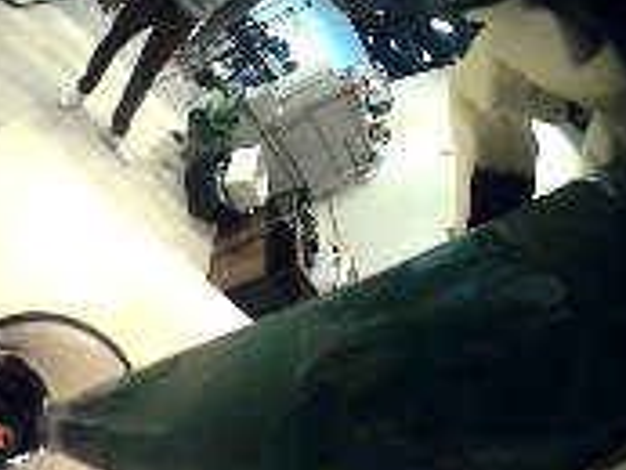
<question>What depth would a depth sensor at the camera report for the surface at (121, 193)?</question>
<answer>4.5 feet.</answer>
<question>depth of the surface at (222, 265)</question>
<answer>6.1 feet.</answer>
<question>Say which is more distant from the camera: the surface at (121, 103) or the surface at (316, 106).</question>
<answer>The surface at (316, 106).</answer>
<question>i need the depth for the surface at (320, 153)</question>
<answer>7.6 feet.</answer>
<question>In this photo, does the surface at (237, 305) lie less than 10 feet from the point the shot was taken from? Return a boolean.</question>
<answer>True</answer>
